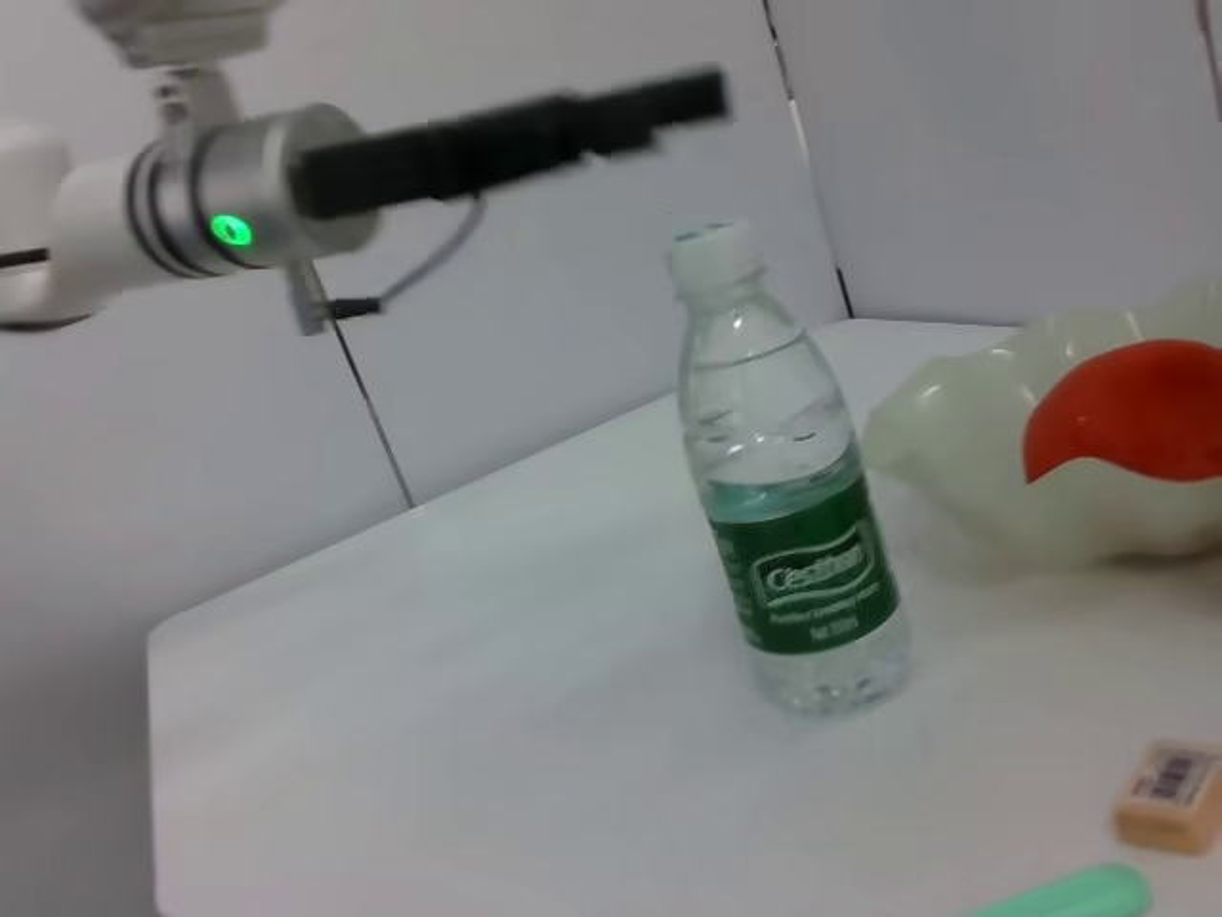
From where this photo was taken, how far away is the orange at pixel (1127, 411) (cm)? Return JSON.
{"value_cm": 44.5}
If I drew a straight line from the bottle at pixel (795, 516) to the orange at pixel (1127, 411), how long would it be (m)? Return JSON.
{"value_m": 0.149}
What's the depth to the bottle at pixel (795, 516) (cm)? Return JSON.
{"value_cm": 39.1}
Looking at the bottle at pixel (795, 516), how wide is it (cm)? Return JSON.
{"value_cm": 5.9}
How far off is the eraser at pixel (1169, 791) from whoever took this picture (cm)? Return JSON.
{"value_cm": 30.9}
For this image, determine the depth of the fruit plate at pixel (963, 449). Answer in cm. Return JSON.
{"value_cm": 54.7}
